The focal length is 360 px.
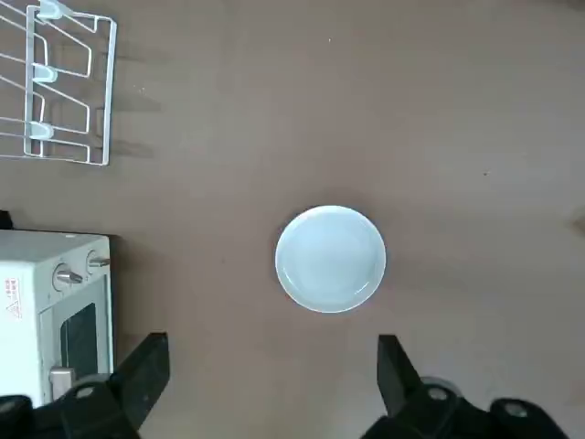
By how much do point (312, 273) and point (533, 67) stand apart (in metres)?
0.488

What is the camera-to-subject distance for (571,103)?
0.571 meters

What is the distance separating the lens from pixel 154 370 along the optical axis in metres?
0.127

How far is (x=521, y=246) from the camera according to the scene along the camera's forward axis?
23.94 inches

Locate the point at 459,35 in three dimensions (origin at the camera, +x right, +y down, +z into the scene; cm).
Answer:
(26.1, -30.0, 55.6)

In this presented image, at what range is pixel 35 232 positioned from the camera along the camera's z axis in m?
0.579

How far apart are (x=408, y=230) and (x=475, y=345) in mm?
250

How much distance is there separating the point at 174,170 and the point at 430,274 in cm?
47.2

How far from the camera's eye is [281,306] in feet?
2.055

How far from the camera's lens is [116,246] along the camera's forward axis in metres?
0.610

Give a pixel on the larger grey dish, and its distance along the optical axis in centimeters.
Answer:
(329, 259), 60.3 centimeters

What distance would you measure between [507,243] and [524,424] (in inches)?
24.07

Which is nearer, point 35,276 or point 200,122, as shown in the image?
point 35,276

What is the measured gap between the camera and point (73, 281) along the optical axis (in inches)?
18.63

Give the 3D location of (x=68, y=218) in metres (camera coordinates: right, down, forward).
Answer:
(-0.387, -0.011, 0.603)

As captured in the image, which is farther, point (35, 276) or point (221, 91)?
point (221, 91)

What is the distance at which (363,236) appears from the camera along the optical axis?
593mm

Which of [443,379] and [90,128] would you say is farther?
[443,379]
